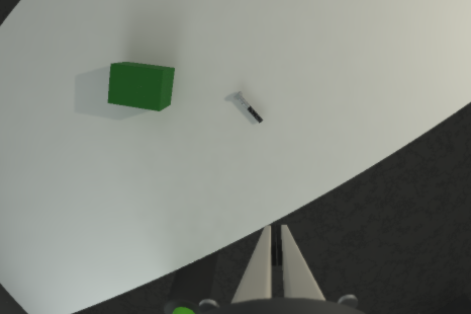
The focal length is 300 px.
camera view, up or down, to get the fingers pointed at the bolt Up.
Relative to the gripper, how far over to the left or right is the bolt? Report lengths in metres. 0.034 m to the left.
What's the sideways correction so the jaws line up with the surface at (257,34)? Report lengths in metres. 0.021 m to the left.
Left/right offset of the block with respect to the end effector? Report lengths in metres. 0.173 m to the left.
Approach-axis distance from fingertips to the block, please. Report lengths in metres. Approximately 0.253 m.
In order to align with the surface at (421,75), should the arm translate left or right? Right.
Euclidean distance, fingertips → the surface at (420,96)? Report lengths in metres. Approximately 0.394 m.
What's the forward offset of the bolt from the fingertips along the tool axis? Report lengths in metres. Approximately 0.299 m.
